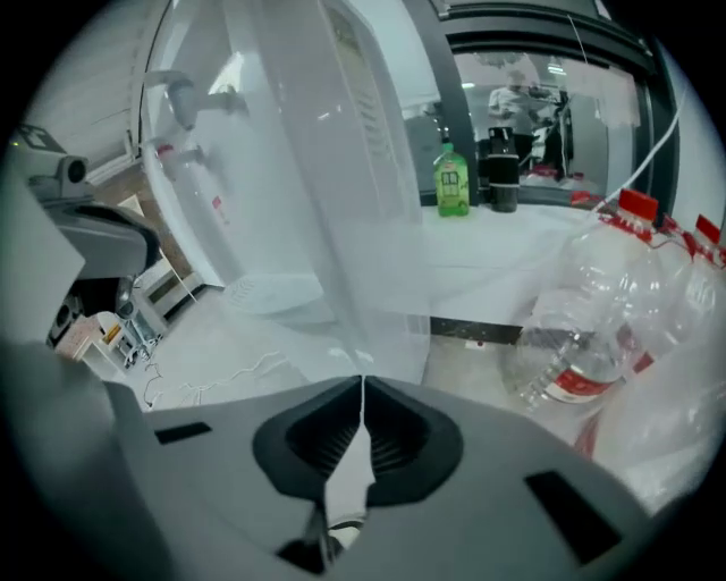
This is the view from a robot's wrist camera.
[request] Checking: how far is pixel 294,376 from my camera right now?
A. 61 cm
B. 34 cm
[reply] A
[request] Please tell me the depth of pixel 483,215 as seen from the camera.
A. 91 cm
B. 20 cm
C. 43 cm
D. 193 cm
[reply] C
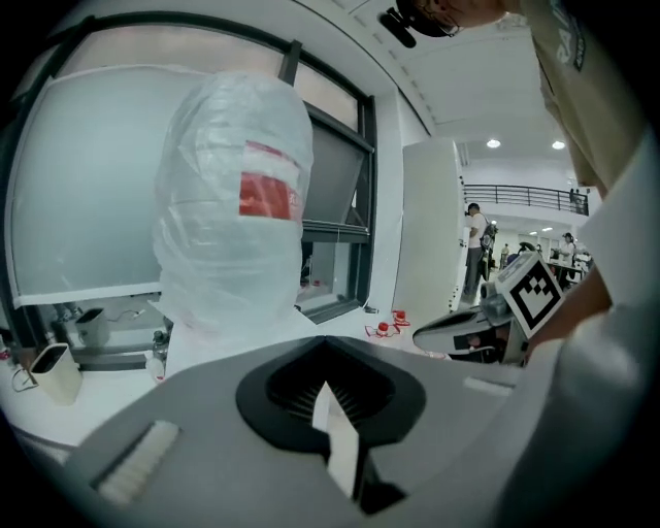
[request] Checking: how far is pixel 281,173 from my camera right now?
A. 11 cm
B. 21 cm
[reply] B
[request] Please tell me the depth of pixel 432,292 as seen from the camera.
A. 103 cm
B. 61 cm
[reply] A
